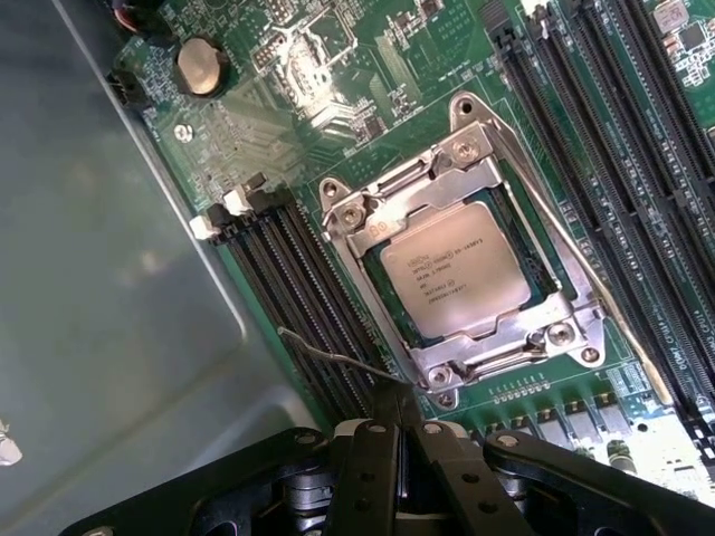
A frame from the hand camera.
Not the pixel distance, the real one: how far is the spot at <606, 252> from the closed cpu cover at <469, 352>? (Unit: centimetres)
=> 5.6 cm.
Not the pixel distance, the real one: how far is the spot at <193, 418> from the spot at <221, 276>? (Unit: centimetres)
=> 6.2 cm.
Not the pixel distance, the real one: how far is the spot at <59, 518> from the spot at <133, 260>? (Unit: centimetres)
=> 8.4 cm.
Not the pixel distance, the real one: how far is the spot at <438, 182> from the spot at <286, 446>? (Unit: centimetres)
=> 9.3 cm.
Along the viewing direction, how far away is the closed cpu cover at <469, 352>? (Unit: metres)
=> 0.159 m.
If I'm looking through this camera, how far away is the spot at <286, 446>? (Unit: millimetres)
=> 100 mm.
